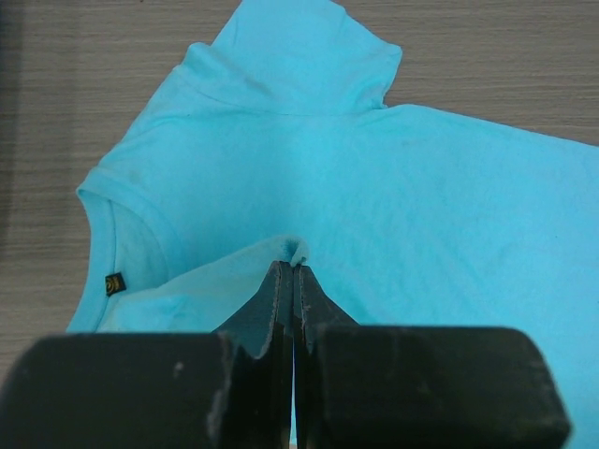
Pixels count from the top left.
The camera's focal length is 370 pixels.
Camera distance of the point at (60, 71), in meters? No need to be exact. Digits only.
0.34

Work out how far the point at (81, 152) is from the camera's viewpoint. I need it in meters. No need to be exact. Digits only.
0.33

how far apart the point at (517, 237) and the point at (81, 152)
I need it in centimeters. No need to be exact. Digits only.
41

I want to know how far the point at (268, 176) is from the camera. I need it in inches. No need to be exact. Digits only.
13

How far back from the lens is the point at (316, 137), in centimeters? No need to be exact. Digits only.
34

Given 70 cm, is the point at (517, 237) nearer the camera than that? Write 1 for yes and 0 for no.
1

